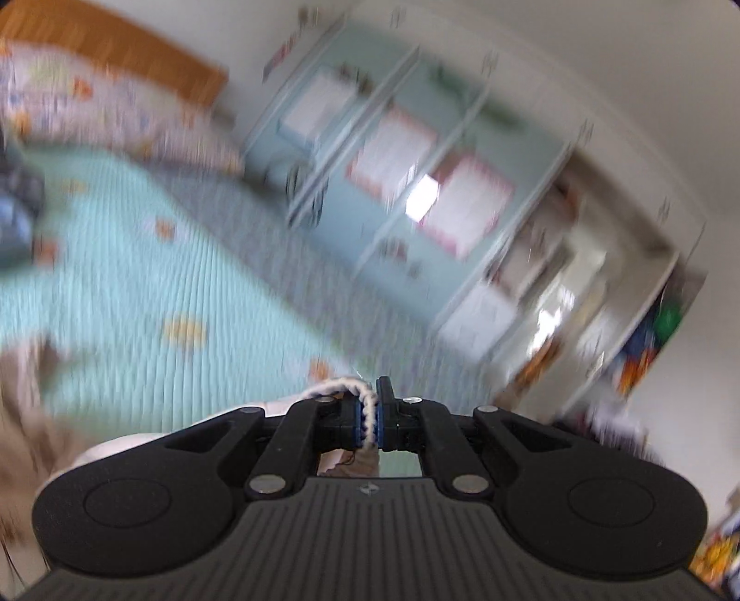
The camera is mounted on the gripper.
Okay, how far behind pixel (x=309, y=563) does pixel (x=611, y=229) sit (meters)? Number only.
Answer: 2.4
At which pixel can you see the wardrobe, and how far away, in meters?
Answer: (x=407, y=185), 2.3 metres
